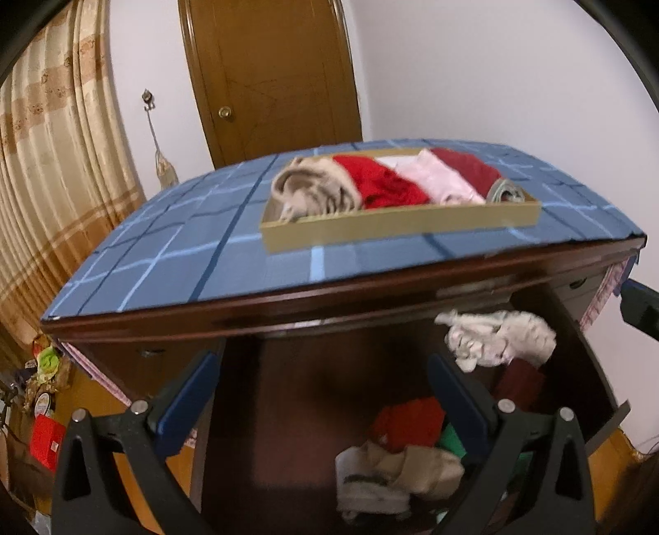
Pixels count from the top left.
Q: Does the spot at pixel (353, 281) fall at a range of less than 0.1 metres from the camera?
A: Nope
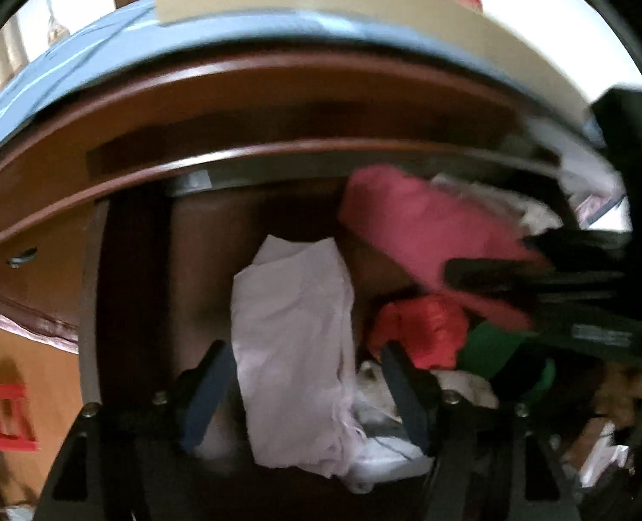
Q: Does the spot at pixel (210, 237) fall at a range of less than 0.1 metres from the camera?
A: Nope
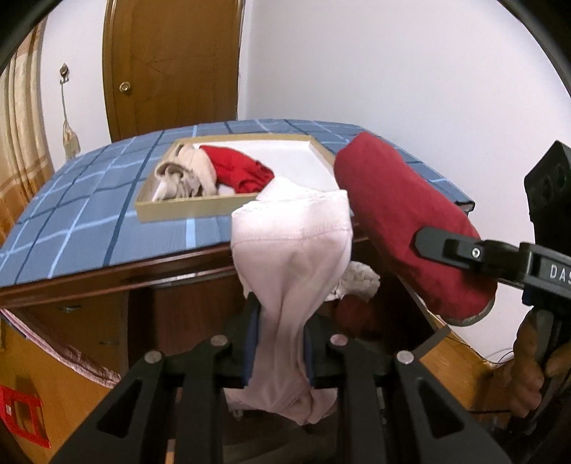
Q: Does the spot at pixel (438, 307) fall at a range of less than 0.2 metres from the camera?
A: Yep
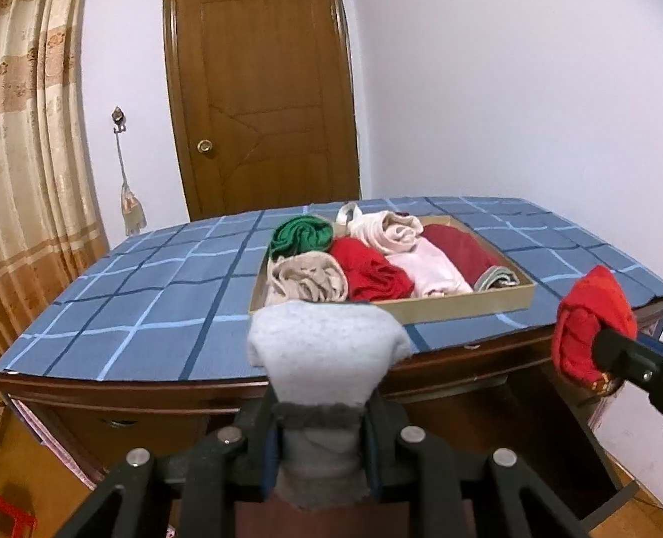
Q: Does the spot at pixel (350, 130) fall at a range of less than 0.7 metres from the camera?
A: Nope
